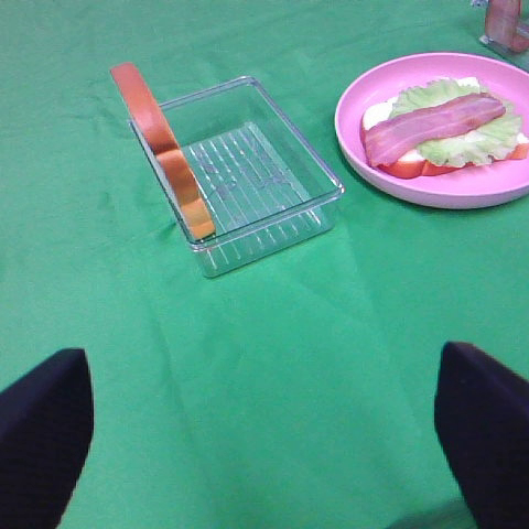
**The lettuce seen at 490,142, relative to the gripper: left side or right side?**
Right.

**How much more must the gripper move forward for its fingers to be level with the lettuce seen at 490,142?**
38.2 cm.

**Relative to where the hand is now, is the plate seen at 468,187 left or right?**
Right.

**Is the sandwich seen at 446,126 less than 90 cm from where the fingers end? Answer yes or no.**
Yes.

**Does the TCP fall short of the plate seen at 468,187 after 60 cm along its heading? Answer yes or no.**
No.

